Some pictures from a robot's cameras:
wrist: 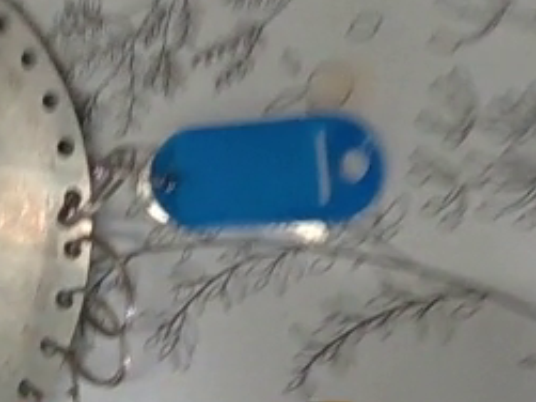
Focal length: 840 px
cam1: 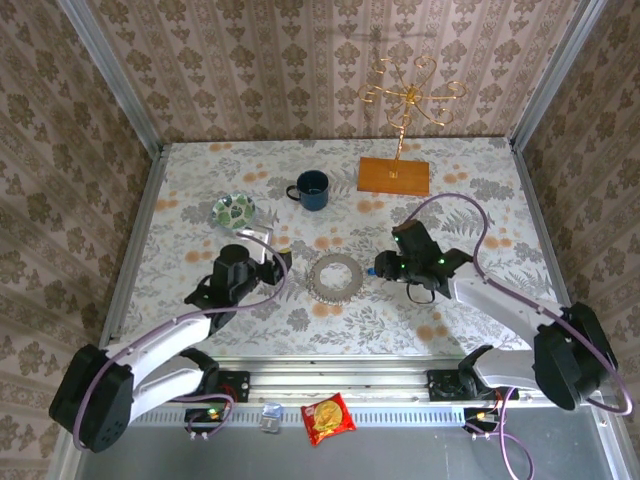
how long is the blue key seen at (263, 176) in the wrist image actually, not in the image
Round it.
5 cm
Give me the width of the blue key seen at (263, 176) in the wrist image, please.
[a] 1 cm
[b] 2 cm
b
